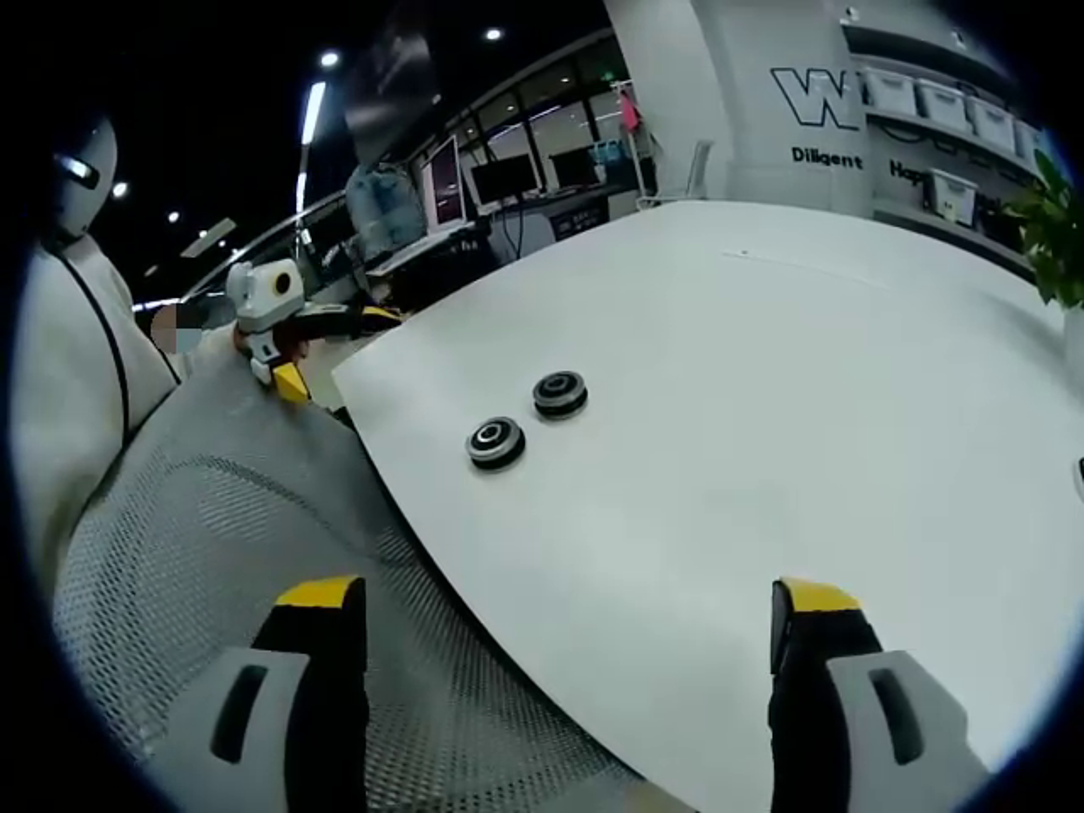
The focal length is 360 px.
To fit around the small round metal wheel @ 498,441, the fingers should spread 4.1 cm.
